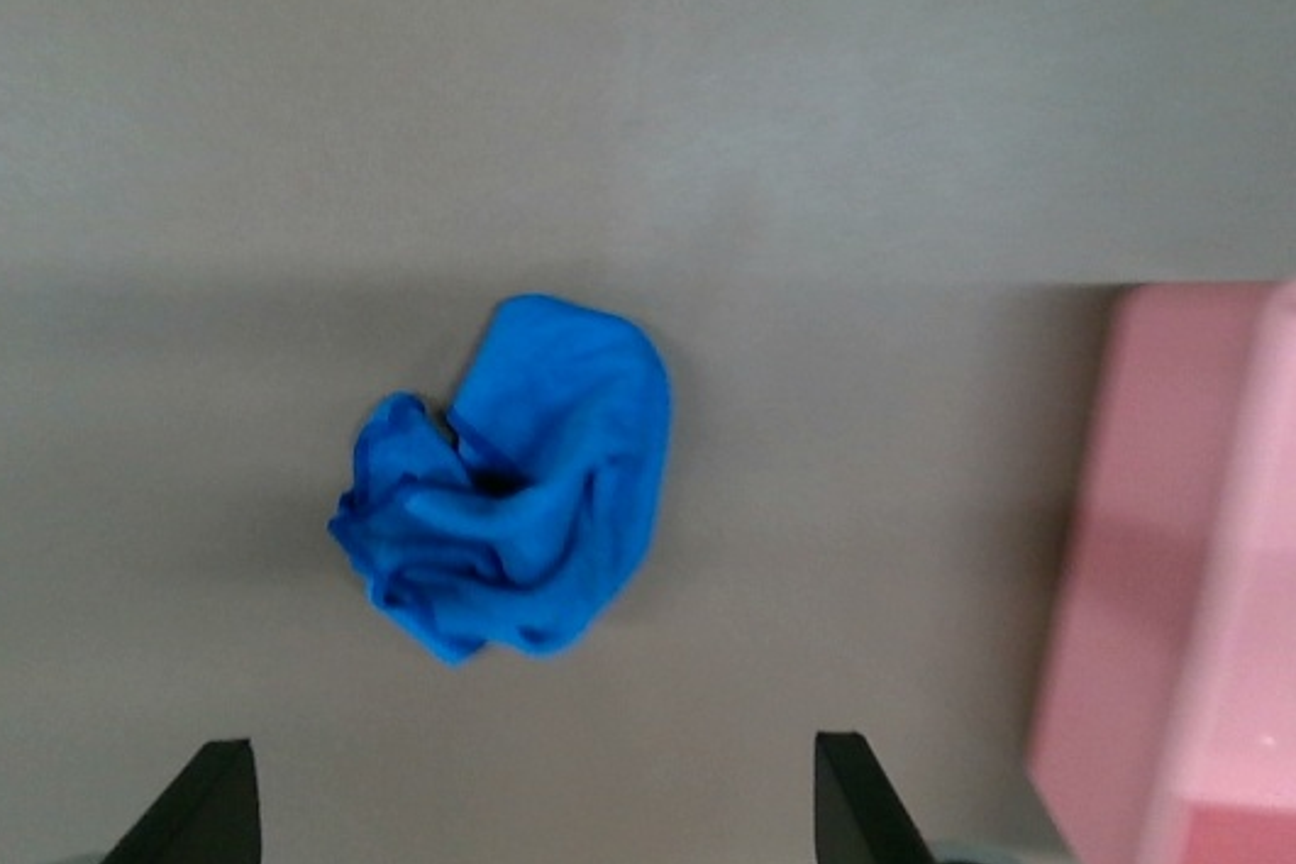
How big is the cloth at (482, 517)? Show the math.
Physical span ≈ 14.0 cm
Edge pixels: (397, 620), (637, 331)
Apparent span = √((637 - 397)² + (620 - 331)²) = 376 px
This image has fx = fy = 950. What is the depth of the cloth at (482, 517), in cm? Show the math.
Depth = focal length · physical span / apparent span = 950 · 14.0 / 376 = 35.4 cm
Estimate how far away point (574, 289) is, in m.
0.366
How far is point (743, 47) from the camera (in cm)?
34.7
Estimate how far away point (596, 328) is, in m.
0.352
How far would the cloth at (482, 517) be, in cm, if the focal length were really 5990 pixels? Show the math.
Depth = focal length · physical span / apparent span = 5990 · 14.0 / 376 = 223.0 cm
